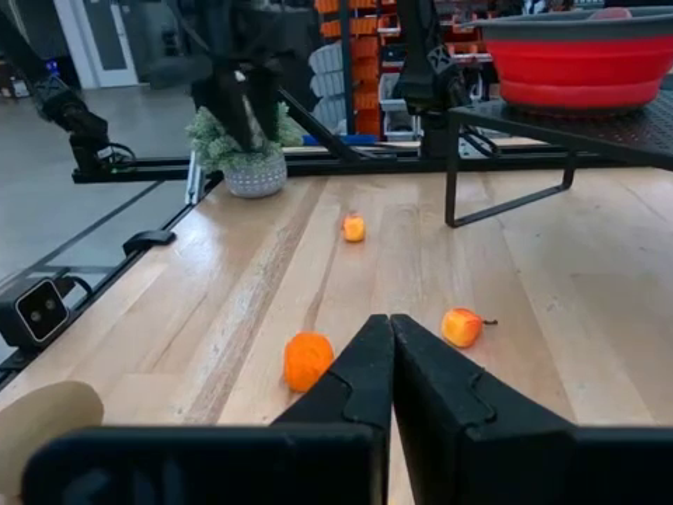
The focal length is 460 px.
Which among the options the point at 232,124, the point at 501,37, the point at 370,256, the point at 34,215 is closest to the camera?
the point at 501,37

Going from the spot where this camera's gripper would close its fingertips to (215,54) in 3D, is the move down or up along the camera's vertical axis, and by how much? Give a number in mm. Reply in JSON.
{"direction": "up", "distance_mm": 197}

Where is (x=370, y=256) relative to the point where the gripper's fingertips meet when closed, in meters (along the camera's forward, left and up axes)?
(0.385, -0.025, 0.015)

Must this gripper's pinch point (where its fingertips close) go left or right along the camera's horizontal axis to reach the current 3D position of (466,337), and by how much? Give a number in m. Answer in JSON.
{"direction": "right", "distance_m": 0.087}

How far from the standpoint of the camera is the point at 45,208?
310.6 cm

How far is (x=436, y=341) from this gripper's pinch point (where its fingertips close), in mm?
23

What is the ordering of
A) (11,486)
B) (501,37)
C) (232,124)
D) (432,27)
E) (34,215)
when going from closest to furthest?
1. (11,486)
2. (501,37)
3. (232,124)
4. (432,27)
5. (34,215)

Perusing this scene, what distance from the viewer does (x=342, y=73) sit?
8.964ft

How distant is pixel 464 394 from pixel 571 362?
1.016 feet

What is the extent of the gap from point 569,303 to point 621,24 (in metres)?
0.224

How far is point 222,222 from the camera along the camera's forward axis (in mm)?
609

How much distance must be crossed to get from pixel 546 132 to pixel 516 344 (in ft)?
0.599

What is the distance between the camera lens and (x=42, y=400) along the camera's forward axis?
0.917 feet

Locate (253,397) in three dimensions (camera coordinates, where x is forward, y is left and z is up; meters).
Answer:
(0.325, 0.060, -0.104)

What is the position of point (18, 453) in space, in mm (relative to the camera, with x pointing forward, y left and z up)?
(254, 179, -114)

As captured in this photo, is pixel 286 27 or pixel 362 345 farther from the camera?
pixel 286 27

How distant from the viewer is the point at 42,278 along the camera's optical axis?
39.5cm

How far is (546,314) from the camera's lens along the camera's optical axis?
1.245 feet

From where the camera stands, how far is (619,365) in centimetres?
32.1

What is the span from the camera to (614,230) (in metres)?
0.499

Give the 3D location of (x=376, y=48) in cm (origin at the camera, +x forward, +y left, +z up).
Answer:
(251.3, -22.2, 113.2)

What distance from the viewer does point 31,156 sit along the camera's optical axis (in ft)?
14.213

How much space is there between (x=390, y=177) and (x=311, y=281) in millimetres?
314

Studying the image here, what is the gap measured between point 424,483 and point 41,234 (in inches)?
126.34

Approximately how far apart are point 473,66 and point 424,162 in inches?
67.30

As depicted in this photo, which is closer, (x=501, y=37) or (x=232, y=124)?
(x=501, y=37)

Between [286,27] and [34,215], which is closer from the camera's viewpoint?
[286,27]
